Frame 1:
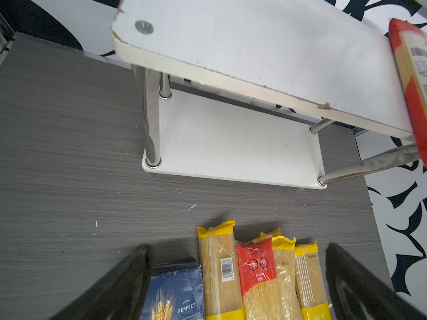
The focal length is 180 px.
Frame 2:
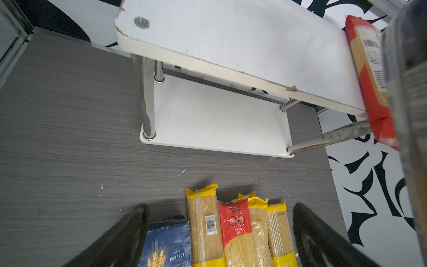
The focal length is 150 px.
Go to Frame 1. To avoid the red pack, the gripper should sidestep left.
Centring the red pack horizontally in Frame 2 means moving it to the left.
